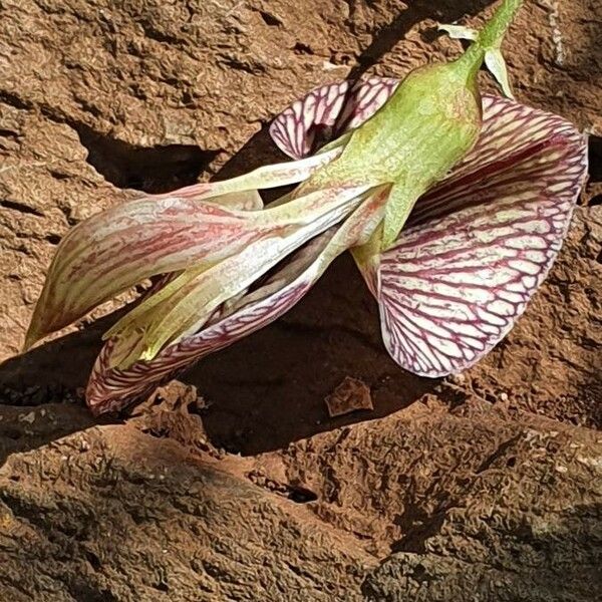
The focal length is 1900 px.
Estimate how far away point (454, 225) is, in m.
0.13
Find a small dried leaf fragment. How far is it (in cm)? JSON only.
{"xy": [349, 397], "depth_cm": 13.0}
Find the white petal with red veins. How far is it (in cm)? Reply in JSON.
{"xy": [481, 242], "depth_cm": 12.5}
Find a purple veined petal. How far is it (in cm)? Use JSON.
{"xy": [159, 244], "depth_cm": 11.5}
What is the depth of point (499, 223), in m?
0.12
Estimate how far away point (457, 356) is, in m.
0.12
